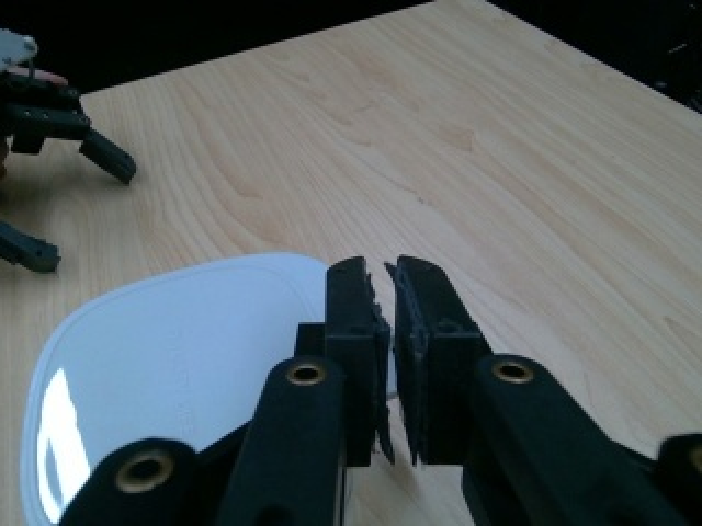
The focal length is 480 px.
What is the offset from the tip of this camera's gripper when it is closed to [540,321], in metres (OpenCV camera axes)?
(0.094, 0.024, 0.143)

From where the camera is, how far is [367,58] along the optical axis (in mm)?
453

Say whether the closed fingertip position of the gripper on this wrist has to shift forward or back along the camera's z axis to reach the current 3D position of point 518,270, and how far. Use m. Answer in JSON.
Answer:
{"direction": "forward", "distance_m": 0.166}

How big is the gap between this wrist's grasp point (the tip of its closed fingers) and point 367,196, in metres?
0.219

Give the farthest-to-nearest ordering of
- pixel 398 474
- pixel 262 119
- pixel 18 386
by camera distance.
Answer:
pixel 262 119
pixel 18 386
pixel 398 474

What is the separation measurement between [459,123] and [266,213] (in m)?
0.172

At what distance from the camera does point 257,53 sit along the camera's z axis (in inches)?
18.41

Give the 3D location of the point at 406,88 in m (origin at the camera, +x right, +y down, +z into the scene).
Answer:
(0.048, -0.152, 0.415)

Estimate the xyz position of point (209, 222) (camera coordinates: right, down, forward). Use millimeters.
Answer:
(-94, -27, 315)

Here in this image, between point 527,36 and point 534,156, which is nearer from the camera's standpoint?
point 534,156

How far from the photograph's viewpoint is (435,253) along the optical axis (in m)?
0.290

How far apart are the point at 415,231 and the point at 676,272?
0.491ft

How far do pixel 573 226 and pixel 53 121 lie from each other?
341 mm

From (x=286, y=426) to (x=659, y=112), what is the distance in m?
0.427

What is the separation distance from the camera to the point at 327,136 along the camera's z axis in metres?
0.373

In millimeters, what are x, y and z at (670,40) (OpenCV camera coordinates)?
(884, -618, 1329)

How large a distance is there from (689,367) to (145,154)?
14.80 inches

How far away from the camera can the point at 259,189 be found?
13.16 inches

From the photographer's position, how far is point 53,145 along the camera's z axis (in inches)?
14.92

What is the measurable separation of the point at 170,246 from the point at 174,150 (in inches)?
4.14

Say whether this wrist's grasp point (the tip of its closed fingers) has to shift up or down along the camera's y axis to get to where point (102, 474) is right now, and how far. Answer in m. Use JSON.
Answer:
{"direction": "down", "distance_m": 0.018}

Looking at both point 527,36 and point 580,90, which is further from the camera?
point 527,36

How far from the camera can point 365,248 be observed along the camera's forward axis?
295 millimetres

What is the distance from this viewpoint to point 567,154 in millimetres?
348

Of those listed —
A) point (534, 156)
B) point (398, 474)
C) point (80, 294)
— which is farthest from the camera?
point (534, 156)

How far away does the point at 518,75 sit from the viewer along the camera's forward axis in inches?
16.62
